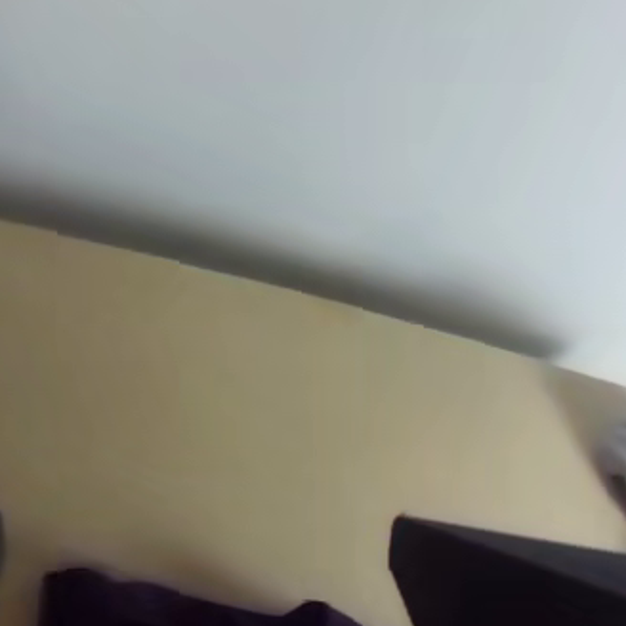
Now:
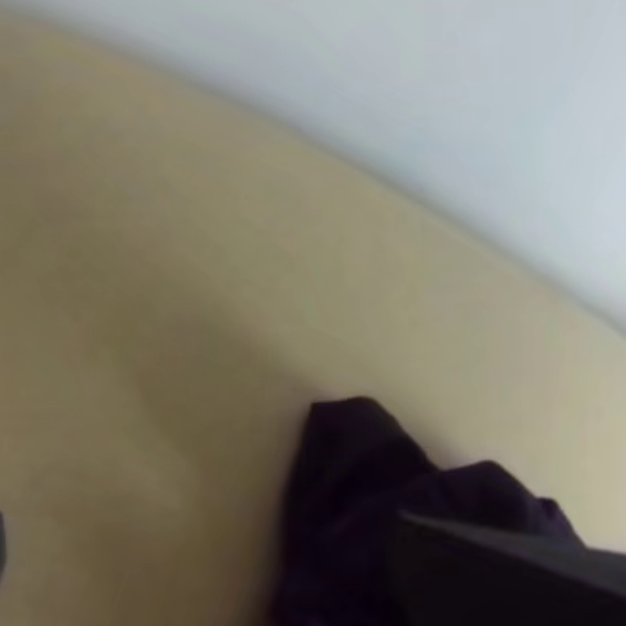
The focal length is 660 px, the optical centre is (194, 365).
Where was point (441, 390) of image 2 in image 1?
[203, 495]
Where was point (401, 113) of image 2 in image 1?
[150, 148]
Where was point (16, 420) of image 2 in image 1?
out of view
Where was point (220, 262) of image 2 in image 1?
out of view
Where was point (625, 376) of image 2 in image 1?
[442, 380]
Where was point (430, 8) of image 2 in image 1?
[156, 34]
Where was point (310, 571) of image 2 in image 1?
out of view
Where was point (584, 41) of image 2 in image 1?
[347, 30]
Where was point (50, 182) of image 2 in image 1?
out of view
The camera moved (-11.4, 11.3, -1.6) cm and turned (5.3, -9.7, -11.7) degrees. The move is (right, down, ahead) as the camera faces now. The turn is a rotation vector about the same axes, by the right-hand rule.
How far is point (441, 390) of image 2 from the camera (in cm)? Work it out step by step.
Match in image 1: (203, 495)
Lens distortion: too large to triangulate
Depth by eye ≈ 42.9 cm
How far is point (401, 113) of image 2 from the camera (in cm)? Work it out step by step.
Match in image 1: (150, 148)
Lens distortion: too large to triangulate
Depth by eye ≈ 59.9 cm
